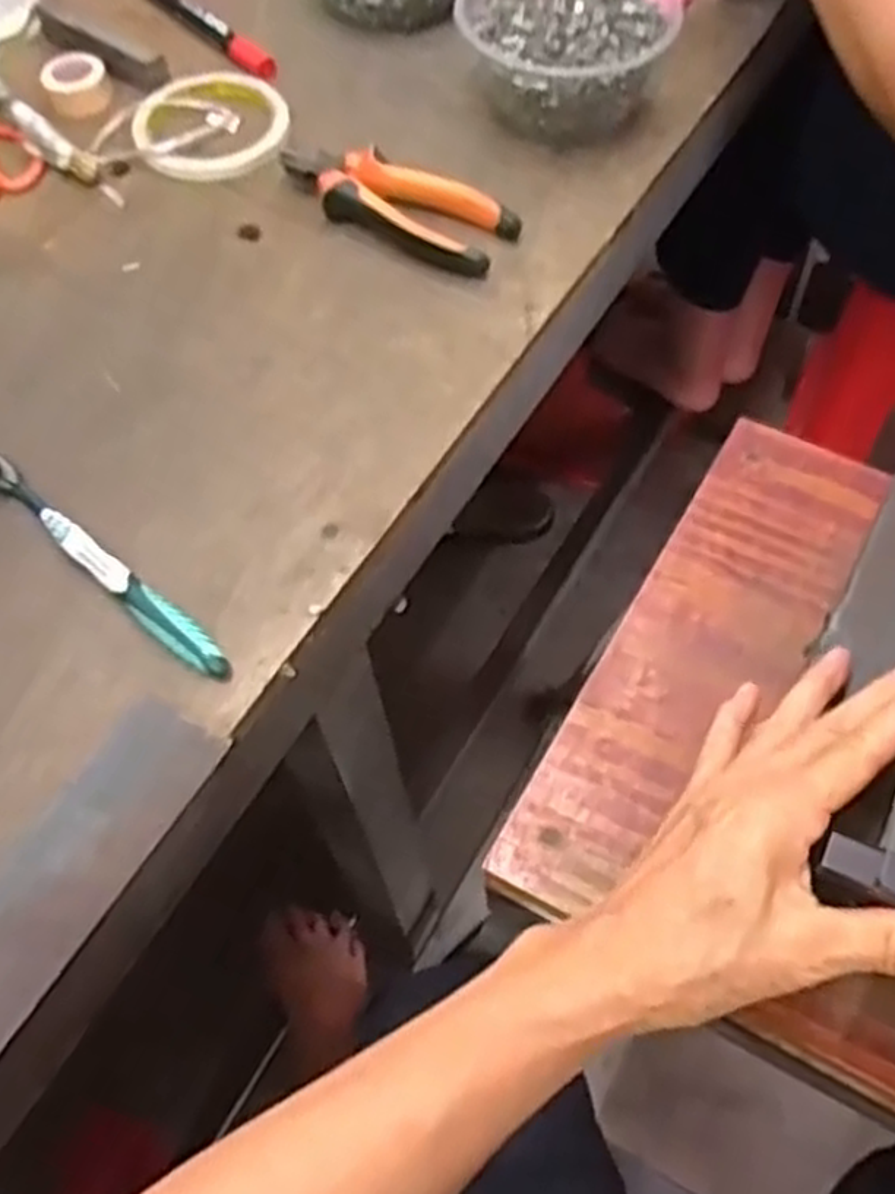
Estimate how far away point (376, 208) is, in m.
0.61
